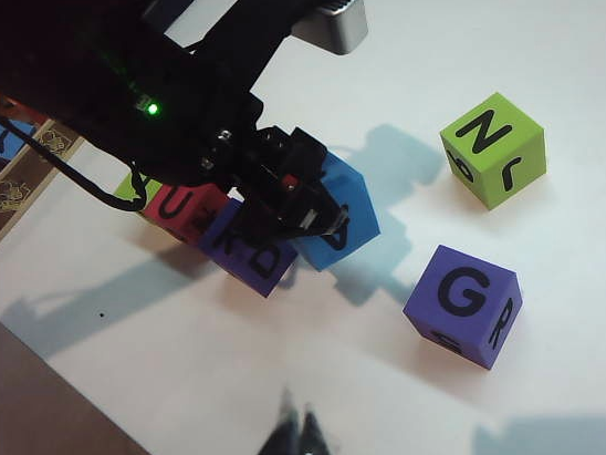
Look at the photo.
> If the purple block seen at (463, 304)'s image x-coordinate (increasing rightward) were mistakenly reported using the blue block seen at (343, 182)'s, would the value be too large or too small?
A: too small
B: too large
A
> Which way, left or right in the camera view, would the blue block seen at (343, 182) need to slide to close the horizontal gap with the purple block seen at (463, 304)?
A: right
B: left
A
